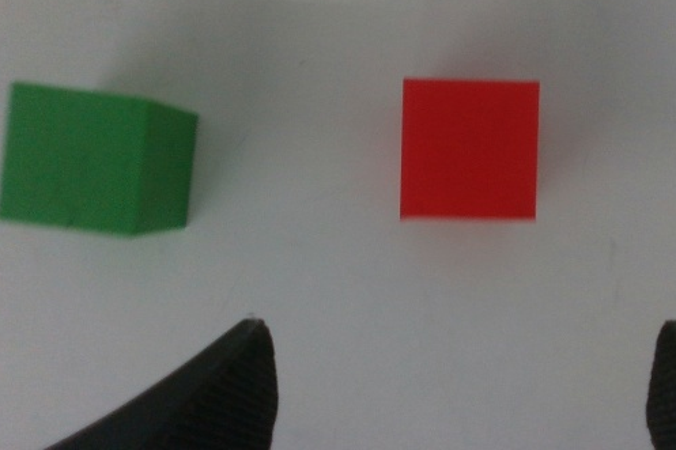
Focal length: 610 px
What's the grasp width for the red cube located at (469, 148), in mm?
Close to 48 mm.

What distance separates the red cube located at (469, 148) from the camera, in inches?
That's 8.6 in.

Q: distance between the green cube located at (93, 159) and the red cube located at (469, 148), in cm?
Somewhere around 13.5 cm.

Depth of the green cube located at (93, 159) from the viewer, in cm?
Roughly 22.2 cm.

